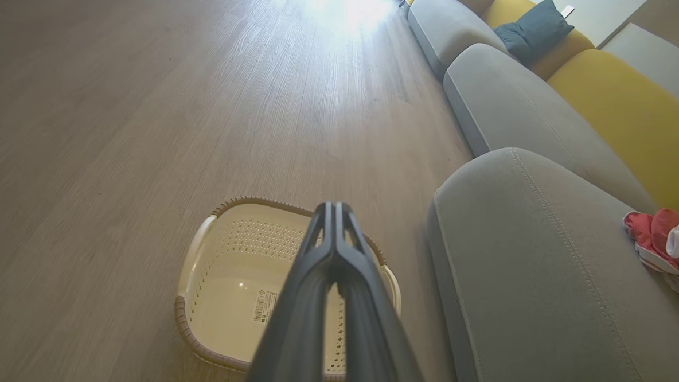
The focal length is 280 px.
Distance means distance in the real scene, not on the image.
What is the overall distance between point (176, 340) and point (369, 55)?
1476 millimetres

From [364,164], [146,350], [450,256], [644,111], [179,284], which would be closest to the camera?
[179,284]

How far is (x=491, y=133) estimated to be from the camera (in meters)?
1.161

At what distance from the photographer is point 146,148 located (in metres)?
0.580

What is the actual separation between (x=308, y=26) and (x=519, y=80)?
1021 mm

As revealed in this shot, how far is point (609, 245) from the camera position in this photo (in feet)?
1.456

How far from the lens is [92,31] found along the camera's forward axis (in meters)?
0.702

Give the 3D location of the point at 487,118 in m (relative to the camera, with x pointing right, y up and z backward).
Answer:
(0.655, 0.321, -1.206)

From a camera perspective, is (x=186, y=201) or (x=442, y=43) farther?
(x=442, y=43)

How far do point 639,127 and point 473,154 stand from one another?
683 mm

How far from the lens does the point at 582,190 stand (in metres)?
0.557

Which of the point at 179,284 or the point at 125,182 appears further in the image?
the point at 125,182

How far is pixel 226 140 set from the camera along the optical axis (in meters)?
0.688

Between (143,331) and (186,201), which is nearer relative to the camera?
(143,331)

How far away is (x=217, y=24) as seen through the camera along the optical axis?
0.979 m

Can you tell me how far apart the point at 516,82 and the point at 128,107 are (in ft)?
4.597

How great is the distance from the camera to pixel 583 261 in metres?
0.417

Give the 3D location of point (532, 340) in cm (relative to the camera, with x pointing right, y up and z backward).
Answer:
(29.0, -22.5, -41.6)

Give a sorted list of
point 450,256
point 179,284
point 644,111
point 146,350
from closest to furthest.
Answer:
1. point 179,284
2. point 146,350
3. point 450,256
4. point 644,111

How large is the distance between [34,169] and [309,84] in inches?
31.07

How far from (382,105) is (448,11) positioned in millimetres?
1196

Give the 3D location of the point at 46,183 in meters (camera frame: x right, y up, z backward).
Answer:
(-0.504, 0.011, -0.461)

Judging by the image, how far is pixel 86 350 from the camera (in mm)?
359
